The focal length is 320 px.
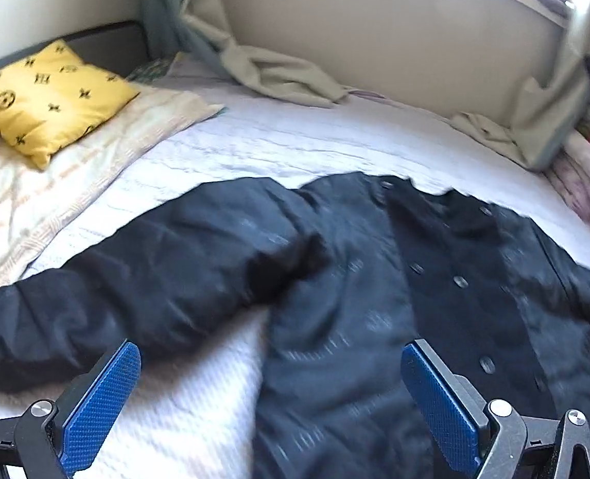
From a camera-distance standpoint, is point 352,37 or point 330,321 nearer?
point 330,321

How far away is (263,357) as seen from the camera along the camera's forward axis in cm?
28.0

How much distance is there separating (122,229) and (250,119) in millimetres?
492

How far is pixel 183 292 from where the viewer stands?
0.780ft

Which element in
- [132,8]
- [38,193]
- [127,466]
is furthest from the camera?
[132,8]

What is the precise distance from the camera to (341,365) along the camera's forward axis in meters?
0.250

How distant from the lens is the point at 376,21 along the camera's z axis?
2.575 feet

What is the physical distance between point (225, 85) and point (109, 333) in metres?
0.821

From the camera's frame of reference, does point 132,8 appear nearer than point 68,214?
No

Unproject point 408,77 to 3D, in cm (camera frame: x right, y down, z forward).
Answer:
(37.6, -52.2, 88.6)

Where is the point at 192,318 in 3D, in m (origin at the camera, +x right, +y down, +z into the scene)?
(-0.078, 0.061, 0.229)

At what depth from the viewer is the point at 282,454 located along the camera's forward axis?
0.599ft

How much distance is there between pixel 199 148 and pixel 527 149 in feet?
3.036

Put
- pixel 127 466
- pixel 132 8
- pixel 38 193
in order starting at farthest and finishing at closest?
pixel 132 8 > pixel 38 193 > pixel 127 466

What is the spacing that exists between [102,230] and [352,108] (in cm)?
70.3

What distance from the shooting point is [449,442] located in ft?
0.229

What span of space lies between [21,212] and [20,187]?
58 mm

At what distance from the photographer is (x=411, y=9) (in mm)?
731

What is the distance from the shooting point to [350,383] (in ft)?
0.781

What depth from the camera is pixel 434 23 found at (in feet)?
2.430

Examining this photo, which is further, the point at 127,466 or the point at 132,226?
the point at 132,226

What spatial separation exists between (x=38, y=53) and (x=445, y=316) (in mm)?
942

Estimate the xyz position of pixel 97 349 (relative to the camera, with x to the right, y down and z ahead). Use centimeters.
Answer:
(-15.4, 8.6, 20.2)
